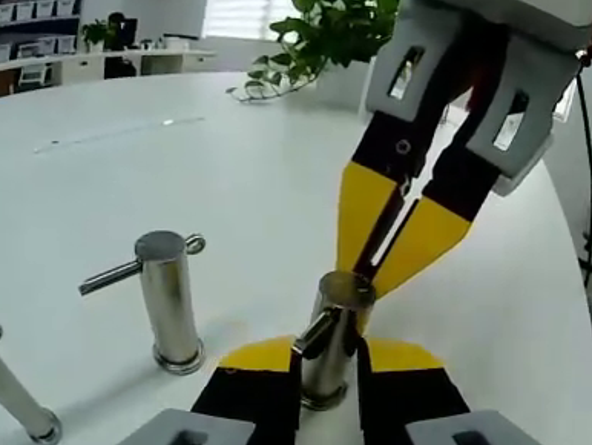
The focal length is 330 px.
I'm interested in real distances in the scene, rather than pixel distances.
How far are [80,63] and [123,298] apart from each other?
9.559 feet

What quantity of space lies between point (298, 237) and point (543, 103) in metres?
0.190

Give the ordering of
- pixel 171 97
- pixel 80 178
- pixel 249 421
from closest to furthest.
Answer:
pixel 249 421
pixel 80 178
pixel 171 97

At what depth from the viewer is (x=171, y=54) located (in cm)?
283.2

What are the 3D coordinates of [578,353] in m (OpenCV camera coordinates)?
(0.195, 0.100, 0.148)

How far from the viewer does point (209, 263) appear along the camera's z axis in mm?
204

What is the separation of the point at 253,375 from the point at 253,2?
387.3 centimetres

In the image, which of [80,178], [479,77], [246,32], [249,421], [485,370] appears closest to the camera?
[249,421]

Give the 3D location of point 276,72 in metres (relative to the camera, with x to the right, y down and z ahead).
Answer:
(-0.045, -0.321, 0.644)

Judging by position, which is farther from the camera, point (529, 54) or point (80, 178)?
point (80, 178)

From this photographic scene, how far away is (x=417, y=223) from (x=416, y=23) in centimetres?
8.1

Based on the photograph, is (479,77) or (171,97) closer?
(479,77)

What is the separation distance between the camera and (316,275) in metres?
0.209

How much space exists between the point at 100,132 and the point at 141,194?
216 millimetres

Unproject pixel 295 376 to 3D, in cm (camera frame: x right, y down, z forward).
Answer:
(-0.1, 4.5, 8.7)

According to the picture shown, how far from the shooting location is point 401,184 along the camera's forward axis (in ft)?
0.369

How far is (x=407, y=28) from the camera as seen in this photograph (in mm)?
109

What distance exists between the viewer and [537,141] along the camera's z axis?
0.088m

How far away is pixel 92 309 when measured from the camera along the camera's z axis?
0.150 meters

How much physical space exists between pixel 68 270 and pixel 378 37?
2.479ft

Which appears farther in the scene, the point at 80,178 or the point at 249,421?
the point at 80,178

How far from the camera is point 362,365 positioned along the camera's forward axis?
9.6cm

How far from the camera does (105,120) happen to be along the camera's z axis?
444 mm
